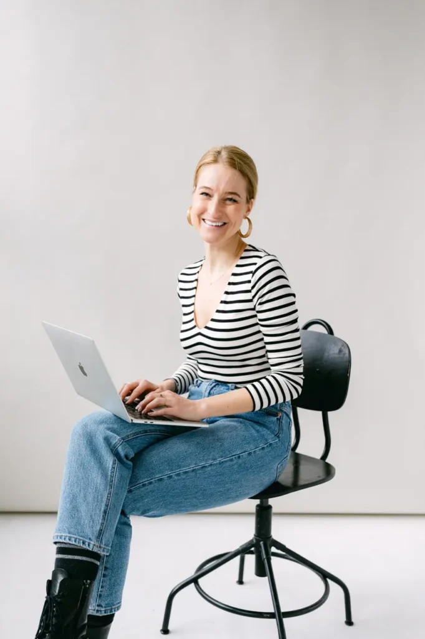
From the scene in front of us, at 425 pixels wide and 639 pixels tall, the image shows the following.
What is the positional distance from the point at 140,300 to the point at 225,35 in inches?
41.8

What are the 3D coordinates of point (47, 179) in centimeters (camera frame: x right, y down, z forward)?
(-64, -54, 236)

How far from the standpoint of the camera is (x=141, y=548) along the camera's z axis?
221 cm

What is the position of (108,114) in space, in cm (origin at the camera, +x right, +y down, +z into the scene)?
(-40, -79, 234)

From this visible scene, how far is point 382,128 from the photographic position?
238 centimetres

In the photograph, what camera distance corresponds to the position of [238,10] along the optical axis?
90.7 inches

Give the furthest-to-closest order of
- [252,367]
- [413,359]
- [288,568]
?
1. [413,359]
2. [288,568]
3. [252,367]

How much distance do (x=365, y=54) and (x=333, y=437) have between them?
1517 millimetres

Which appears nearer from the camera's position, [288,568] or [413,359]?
[288,568]

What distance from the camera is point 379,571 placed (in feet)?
6.75

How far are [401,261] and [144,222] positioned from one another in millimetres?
1033

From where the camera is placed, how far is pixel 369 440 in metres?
2.52

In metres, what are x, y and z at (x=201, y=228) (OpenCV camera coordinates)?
(-0.03, -0.24, 1.61)

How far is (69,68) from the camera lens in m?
2.31

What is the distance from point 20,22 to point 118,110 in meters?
0.47

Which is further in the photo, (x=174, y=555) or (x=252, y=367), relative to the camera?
(x=174, y=555)

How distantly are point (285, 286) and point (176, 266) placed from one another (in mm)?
1016

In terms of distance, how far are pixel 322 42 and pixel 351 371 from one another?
129 cm

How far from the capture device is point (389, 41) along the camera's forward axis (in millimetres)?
2340

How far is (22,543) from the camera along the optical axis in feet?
7.32

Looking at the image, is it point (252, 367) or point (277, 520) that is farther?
point (277, 520)

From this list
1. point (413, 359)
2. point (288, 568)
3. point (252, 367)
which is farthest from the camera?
point (413, 359)

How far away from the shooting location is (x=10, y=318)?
2.41m
